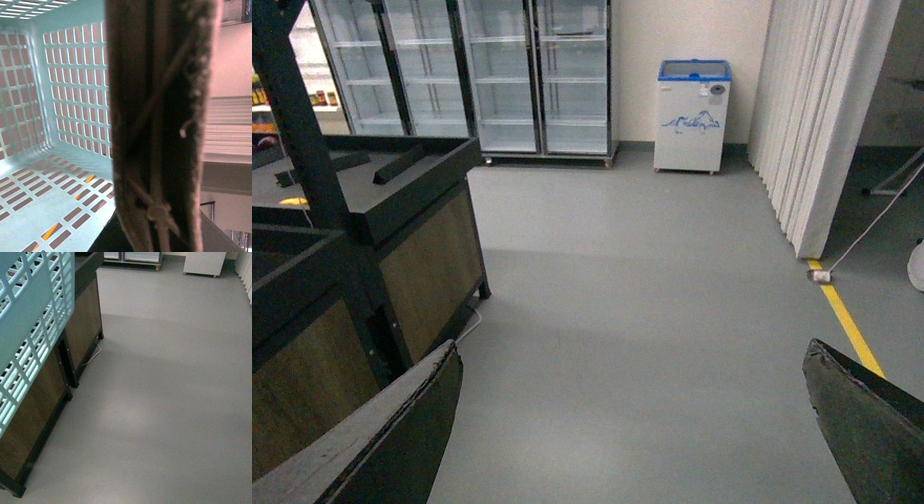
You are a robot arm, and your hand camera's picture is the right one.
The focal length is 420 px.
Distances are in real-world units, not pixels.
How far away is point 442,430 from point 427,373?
0.050 ft

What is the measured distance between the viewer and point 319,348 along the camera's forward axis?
2.790 feet

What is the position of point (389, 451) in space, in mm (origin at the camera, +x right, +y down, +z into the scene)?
(-34, 33, 71)

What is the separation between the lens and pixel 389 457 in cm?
7.1

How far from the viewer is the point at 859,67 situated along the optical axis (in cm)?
142.9

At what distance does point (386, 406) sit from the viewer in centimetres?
7.5

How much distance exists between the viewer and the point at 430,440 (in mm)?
85

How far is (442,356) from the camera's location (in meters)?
0.09

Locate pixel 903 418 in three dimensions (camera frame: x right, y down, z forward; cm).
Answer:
(5.5, 2.8, 7.2)

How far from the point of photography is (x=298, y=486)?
59 millimetres

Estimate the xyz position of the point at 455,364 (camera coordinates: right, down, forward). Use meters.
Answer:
(-0.031, 0.025, 0.097)

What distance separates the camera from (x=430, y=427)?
84mm

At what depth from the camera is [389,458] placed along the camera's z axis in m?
0.07
